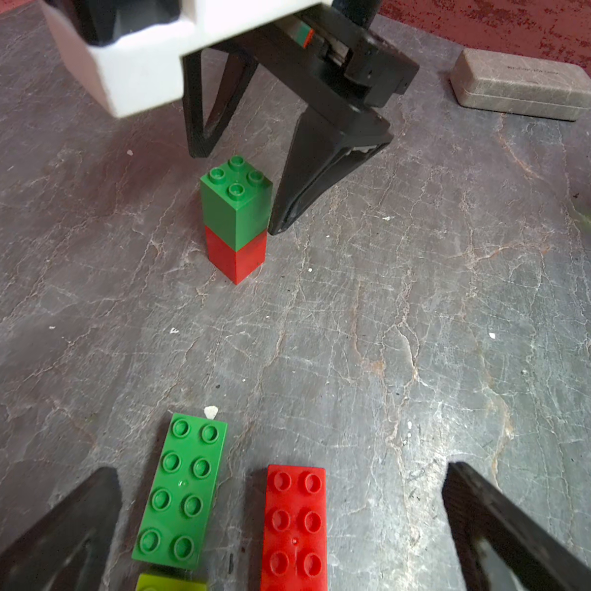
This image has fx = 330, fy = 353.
How much more must the gripper move forward for its fingers to be level with the dark green oblong lego brick at (234,185)? In cm, please. Tell me briefly. Approx. 13.7 cm.
The dark green oblong lego brick at (234,185) relative to the end effector axis, up/down, as seen from the wrist camera? In cm, please. Tell me briefly. 5.3 cm up relative to the gripper axis.
What's the sideways correction so the jaws line up with the dark green oblong lego brick at (234,185)? In cm, please. Tell me briefly. About 2.8 cm to the left.
